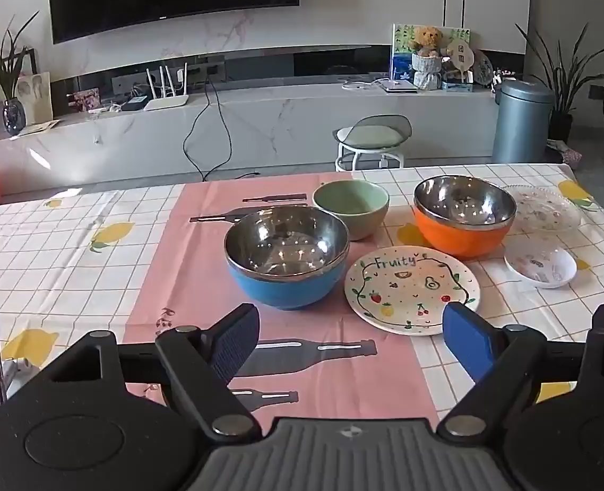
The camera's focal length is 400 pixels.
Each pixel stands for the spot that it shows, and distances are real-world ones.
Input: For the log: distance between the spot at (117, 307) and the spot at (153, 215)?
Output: 20cm
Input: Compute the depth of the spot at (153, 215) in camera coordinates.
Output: 57cm
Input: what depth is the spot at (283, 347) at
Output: 36cm
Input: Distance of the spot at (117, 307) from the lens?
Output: 41cm
